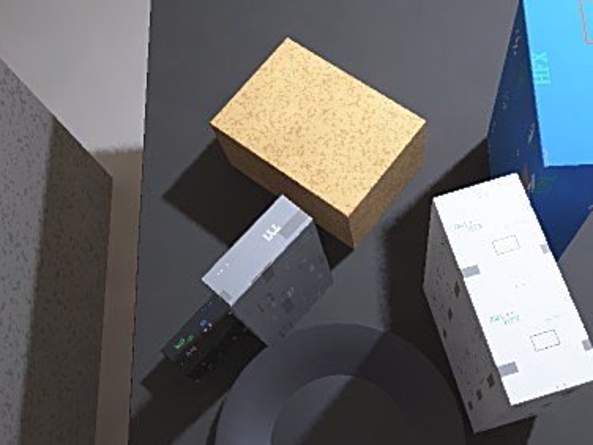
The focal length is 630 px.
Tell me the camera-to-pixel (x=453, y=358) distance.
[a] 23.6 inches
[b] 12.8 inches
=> a
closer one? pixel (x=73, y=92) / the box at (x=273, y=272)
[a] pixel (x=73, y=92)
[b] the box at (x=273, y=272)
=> b
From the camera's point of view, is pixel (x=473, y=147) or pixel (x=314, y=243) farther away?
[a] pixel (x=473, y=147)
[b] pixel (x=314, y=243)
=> a
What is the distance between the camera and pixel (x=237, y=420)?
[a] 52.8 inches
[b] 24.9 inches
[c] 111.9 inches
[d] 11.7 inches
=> b
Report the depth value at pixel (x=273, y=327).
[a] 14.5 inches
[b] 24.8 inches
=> b
